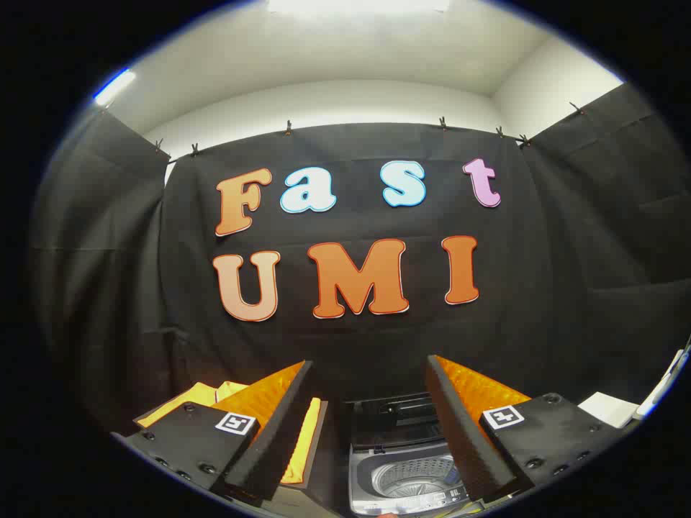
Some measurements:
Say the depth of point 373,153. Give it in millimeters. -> Approx. 968 millimeters
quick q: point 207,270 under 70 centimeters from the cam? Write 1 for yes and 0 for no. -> 0
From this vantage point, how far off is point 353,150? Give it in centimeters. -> Approx. 97.0 centimeters
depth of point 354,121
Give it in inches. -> Approx. 41.1 inches
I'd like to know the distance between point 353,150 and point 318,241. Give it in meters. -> Approx. 0.527 meters
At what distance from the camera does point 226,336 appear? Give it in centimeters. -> Approx. 86.6 centimeters
